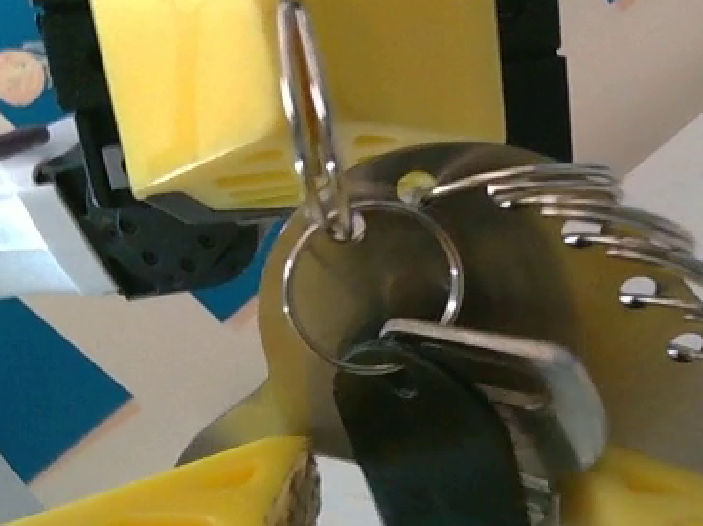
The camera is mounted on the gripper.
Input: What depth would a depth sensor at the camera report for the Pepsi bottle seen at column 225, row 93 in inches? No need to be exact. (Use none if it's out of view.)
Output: none
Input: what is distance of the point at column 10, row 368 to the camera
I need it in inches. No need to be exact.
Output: 32 inches
